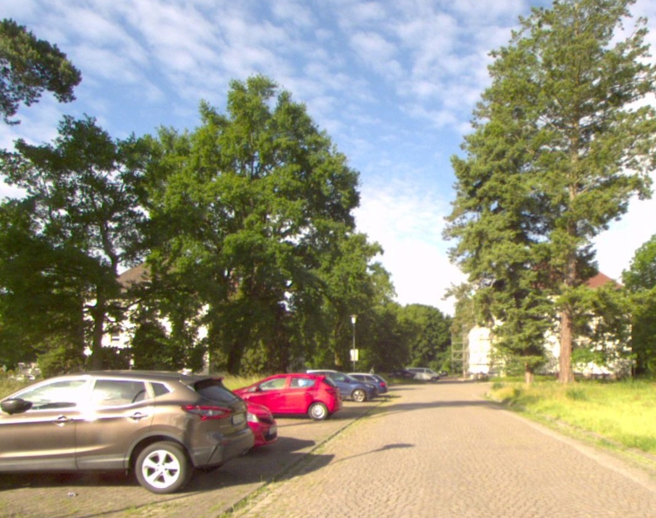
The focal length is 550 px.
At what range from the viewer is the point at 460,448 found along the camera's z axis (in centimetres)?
1068

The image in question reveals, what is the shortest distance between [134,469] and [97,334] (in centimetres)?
3423

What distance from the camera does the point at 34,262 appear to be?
3452 centimetres

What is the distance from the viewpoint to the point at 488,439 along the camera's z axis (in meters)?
11.8

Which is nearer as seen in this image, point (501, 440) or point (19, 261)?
point (501, 440)

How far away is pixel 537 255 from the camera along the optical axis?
37398 millimetres

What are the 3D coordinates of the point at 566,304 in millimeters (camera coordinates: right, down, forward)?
(15552, 2685, 34134)

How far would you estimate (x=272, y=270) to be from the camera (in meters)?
45.4

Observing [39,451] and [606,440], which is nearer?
[39,451]

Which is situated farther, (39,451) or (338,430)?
(338,430)

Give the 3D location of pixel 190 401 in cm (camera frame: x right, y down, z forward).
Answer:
(-177, 190, 760)

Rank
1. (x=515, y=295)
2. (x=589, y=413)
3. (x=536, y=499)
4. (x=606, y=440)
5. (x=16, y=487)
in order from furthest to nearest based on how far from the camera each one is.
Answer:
(x=515, y=295) > (x=589, y=413) > (x=606, y=440) > (x=16, y=487) > (x=536, y=499)

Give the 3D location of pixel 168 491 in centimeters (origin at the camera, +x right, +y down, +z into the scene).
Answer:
(-199, 294, 710)

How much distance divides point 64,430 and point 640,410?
1759 centimetres

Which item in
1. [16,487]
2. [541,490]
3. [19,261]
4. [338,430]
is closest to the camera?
[541,490]

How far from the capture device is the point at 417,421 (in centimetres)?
1661

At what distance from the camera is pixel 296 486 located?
8101mm

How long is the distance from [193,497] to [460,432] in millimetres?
7676

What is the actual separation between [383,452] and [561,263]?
3275cm

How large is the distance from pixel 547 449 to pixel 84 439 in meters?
8.09

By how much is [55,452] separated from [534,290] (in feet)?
116

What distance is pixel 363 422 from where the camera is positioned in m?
17.5

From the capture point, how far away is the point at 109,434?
7.27 metres
